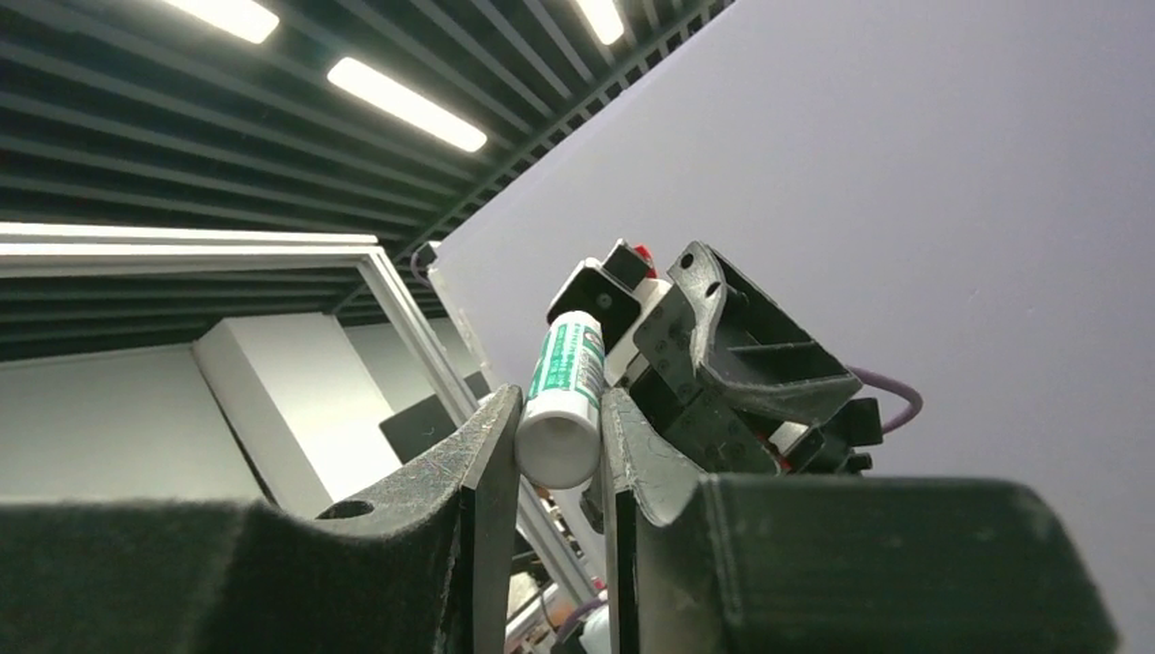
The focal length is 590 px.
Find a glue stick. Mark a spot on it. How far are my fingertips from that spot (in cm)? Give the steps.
Where the fingertips would meet: at (565, 398), depth ≈ 14.9 cm
Glue stick: at (559, 432), depth ≈ 12.0 cm
Ahead = object depth - fingertip depth = 12.0 - 14.9 = -2.9 cm
Right of the fingertips ≈ 0.0 cm
Down from the fingertips ≈ 0.3 cm
Distance = √(ahead² + right² + down²) = √((-2.9)² + 0.0² + 0.3²) = 2.9 cm
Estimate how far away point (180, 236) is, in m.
0.596
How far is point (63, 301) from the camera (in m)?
2.589
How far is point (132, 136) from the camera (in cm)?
208.5
